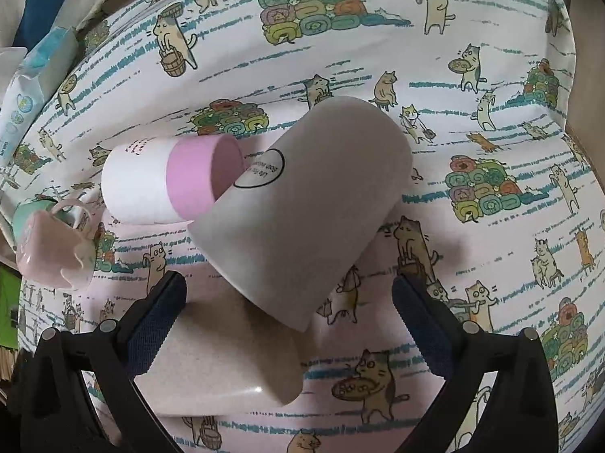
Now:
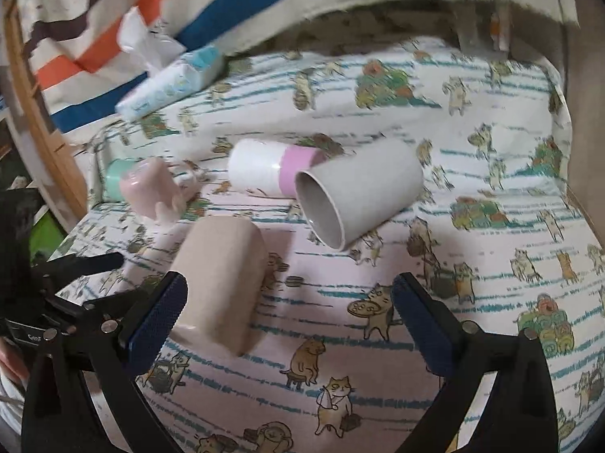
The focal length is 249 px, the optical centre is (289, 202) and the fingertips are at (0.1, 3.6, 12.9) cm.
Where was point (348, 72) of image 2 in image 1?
out of view
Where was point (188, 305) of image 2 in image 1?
out of view
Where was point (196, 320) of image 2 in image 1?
out of view
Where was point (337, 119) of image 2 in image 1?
[240, 72]
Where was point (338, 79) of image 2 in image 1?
[225, 8]
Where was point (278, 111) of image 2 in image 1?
[146, 89]
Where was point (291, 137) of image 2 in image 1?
[178, 116]
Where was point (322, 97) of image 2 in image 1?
[205, 45]
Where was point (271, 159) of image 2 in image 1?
[153, 175]
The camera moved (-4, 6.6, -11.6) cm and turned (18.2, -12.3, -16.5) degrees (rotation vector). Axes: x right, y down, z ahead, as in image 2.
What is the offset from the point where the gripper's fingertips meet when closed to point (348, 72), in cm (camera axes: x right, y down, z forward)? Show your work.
In image 1: out of view, so can't triangulate
Estimated depth ≈ 27.4 cm
Right of the camera ≈ 7.3 cm
Down from the camera ≈ -16.2 cm
From the fingertips = (right, down, depth) - fingertips = (7.3, -16.2, 27.4) - (0.1, 3.6, 12.9) = (7.2, -19.8, 14.5) cm
Between the fingers? no
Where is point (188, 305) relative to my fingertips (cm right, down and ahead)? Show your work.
In image 1: out of view, so can't triangulate
Estimated depth ≈ 14.8 cm
Right of the camera ≈ -6.8 cm
Down from the camera ≈ 7.0 cm
From the fingertips = (right, down, depth) - fingertips = (-6.8, 7.0, 14.8) - (0.1, 3.6, 12.9) = (-6.9, 3.4, 1.9) cm
Between the fingers? no
